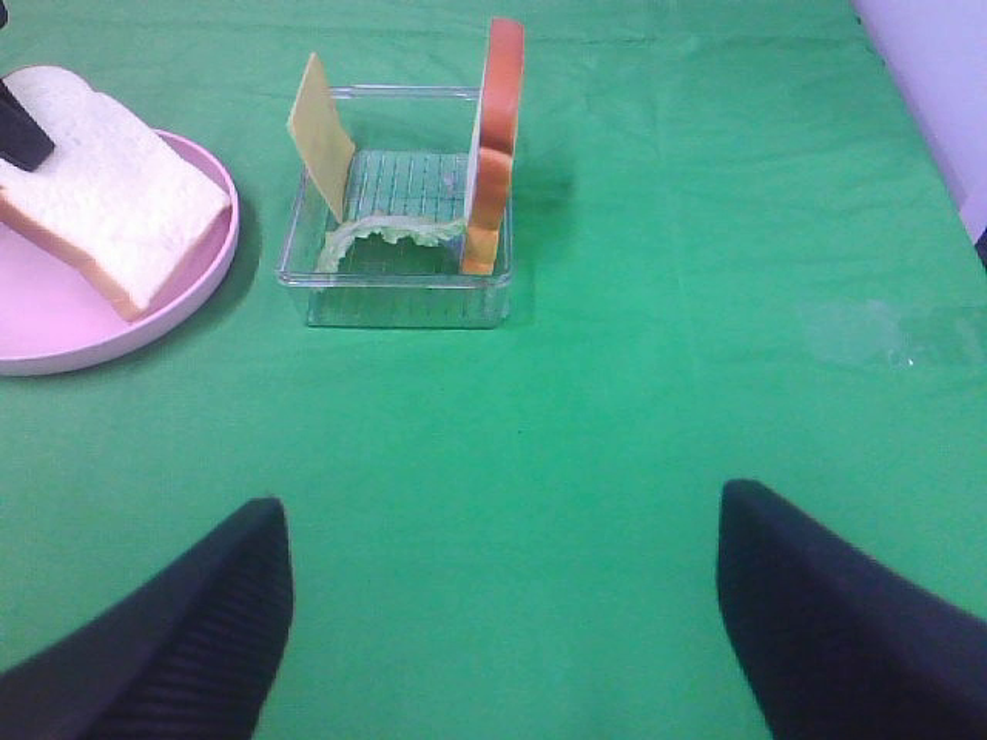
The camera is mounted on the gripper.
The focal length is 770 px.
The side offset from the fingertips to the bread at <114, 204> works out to twenty-two centimetres left.
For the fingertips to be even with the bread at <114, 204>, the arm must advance thirty-six centimetres.
